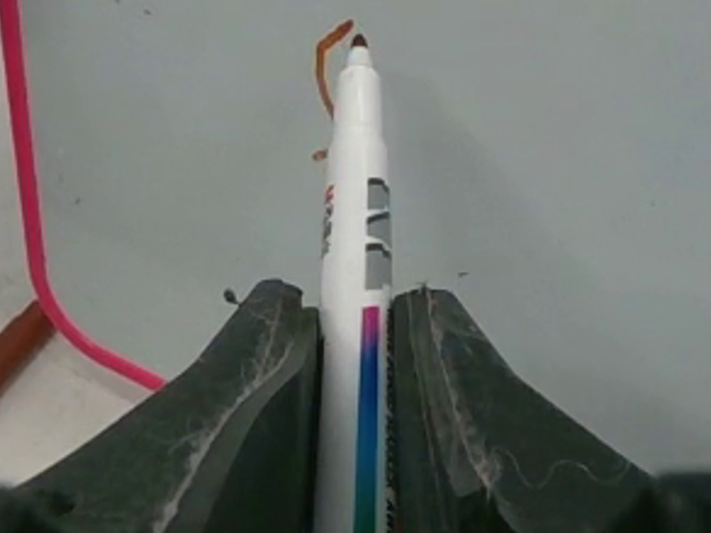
Q: What is the distance between the camera and the spot at pixel (668, 334) (m)? Format: JSON
A: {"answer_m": 0.213}
Q: Depth estimate for the spot at pixel (471, 198), please. Report lengths in m. Format: JSON
A: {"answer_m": 0.220}
Q: Estimate the distance that separates the spot at pixel (580, 110) and the spot at pixel (514, 142). Report lengths in m. Format: JSON
A: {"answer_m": 0.016}
